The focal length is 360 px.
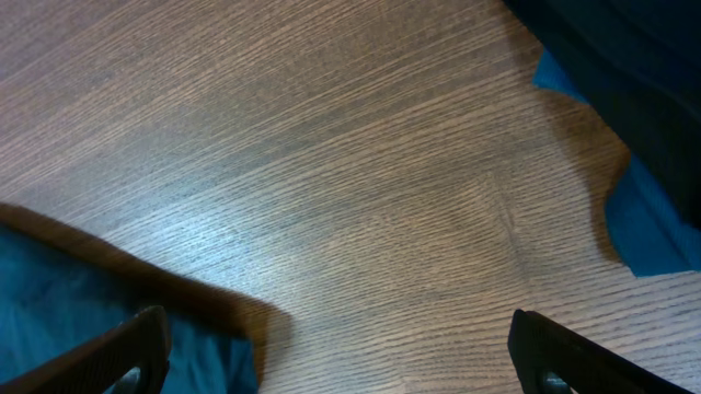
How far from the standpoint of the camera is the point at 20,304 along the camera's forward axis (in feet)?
0.834

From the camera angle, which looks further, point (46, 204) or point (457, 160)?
point (46, 204)

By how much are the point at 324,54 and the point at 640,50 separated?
0.142 metres

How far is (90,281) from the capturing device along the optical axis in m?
0.237

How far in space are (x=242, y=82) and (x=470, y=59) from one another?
5.02 inches

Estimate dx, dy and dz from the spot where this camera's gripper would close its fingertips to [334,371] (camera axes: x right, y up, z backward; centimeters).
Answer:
(-0.7, -6.5, -10.6)

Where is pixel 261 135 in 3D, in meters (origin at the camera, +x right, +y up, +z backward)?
(-0.050, 0.035, -0.207)

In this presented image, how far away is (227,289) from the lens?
0.710 ft

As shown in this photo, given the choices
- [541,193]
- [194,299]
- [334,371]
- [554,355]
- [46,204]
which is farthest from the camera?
[46,204]

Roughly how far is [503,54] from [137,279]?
0.256 metres

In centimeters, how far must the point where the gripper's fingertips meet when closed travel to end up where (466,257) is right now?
10.6

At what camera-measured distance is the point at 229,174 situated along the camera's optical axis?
8.40 inches

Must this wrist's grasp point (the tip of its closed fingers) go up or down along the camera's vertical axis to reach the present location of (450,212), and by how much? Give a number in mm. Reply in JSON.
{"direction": "up", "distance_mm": 26}

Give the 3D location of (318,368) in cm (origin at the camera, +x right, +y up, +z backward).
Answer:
(-1.7, -9.9, -20.3)

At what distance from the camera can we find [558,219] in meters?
0.170

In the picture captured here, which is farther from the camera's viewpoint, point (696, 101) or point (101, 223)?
point (101, 223)

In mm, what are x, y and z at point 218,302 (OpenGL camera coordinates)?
(-79, -66, -218)

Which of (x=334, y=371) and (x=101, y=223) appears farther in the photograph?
(x=101, y=223)

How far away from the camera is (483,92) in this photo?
17.6 centimetres

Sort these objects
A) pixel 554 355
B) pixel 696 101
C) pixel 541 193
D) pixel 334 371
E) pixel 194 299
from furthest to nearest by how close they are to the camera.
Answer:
pixel 194 299 → pixel 334 371 → pixel 541 193 → pixel 696 101 → pixel 554 355

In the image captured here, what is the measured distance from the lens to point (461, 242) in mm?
181

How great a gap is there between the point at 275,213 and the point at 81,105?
0.161 m

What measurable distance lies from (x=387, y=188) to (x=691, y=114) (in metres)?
0.124

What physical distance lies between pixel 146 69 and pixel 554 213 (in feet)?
0.826

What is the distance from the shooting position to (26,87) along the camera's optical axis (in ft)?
0.825

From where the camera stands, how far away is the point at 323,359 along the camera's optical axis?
0.663 feet

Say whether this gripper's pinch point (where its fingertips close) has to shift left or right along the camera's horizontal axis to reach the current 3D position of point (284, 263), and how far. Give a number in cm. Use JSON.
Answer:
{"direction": "left", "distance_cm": 3.6}
